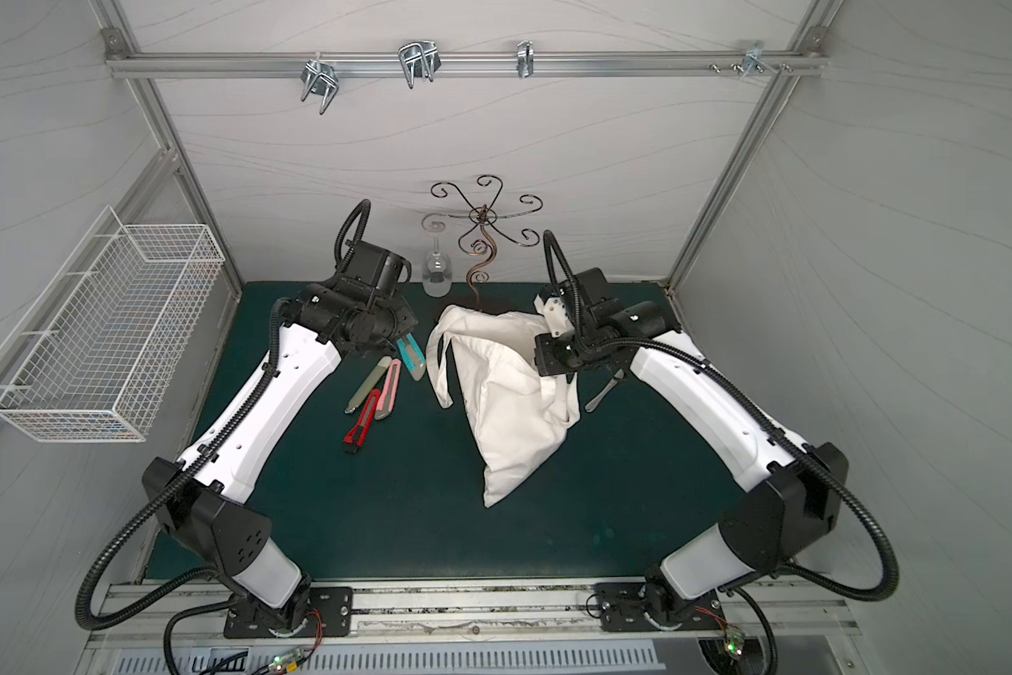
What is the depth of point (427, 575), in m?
0.796
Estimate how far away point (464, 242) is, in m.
0.856
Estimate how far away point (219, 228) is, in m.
1.116
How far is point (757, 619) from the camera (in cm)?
72.5
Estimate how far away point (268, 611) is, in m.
0.685
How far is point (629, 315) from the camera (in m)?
0.569
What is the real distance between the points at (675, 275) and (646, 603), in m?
0.825
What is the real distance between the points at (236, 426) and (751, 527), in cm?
51.6
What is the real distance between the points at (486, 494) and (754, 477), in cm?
48.9
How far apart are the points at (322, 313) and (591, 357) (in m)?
0.375
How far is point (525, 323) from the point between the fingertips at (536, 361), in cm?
7.1
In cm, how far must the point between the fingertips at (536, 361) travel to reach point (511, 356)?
8.2
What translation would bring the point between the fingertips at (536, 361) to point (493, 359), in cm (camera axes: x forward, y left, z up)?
-6.2, 8.4, 0.8
